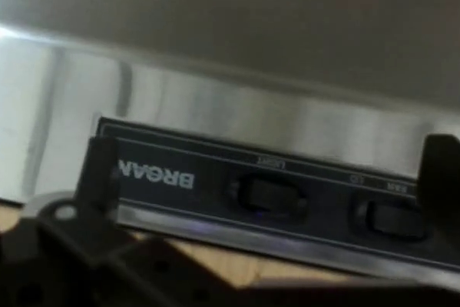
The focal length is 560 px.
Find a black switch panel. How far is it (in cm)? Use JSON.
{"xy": [202, 181], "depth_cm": 21.1}
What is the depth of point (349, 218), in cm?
21.1
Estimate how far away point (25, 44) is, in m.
0.221
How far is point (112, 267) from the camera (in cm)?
9.1
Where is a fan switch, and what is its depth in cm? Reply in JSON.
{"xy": [394, 220], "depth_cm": 21.0}
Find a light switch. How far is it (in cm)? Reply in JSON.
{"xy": [272, 195], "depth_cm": 21.1}
